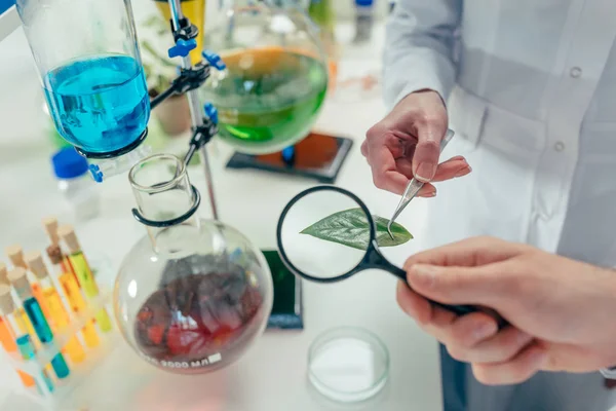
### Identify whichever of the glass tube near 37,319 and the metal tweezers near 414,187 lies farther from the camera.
the glass tube

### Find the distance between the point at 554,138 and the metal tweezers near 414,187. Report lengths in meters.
0.305m

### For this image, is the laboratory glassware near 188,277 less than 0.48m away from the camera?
no

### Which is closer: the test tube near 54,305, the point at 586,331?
the point at 586,331

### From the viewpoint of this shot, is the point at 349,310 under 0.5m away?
no

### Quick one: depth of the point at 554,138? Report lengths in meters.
1.000m

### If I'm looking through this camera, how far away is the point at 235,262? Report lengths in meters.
0.938m

